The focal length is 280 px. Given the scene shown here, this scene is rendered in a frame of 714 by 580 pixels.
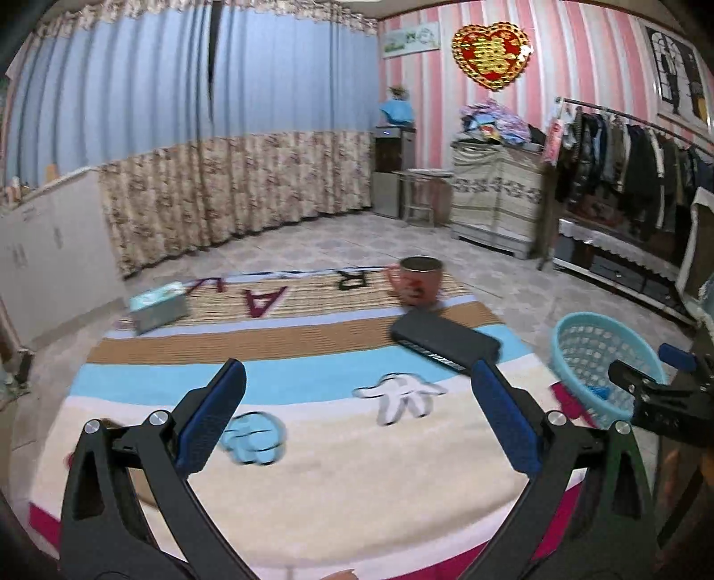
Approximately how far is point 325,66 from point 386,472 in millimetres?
3173

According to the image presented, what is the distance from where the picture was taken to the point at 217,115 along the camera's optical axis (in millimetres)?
1807

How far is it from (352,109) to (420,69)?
927 millimetres

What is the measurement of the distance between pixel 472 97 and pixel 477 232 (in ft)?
4.584

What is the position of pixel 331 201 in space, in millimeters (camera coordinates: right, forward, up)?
(-278, 2933, 897)

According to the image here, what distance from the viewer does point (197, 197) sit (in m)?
1.957

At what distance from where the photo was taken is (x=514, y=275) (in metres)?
1.687

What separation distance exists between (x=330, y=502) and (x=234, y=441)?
116mm

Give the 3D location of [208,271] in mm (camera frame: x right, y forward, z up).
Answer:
(-1074, 1793, 88)

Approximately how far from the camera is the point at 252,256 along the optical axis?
2030 millimetres

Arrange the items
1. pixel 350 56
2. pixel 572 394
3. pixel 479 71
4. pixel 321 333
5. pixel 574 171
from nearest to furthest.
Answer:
pixel 572 394 → pixel 321 333 → pixel 574 171 → pixel 479 71 → pixel 350 56

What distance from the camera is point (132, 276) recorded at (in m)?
1.731

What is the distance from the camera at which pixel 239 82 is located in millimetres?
1786

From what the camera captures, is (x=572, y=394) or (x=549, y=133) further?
(x=549, y=133)

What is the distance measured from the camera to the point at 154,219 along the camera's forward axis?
1.775m

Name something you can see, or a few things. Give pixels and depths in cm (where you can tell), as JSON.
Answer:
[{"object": "red-brown mug", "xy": [419, 281], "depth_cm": 43.1}, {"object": "pale blue wad", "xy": [253, 438], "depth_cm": 23.5}, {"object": "basket", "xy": [593, 357]}, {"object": "teal tissue box", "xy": [157, 307], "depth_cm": 39.2}, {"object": "white hand-shaped scrap", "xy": [401, 394], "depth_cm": 29.6}, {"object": "clothes rack", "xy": [624, 147]}]

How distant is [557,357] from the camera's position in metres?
0.294

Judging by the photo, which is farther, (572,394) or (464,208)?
(464,208)
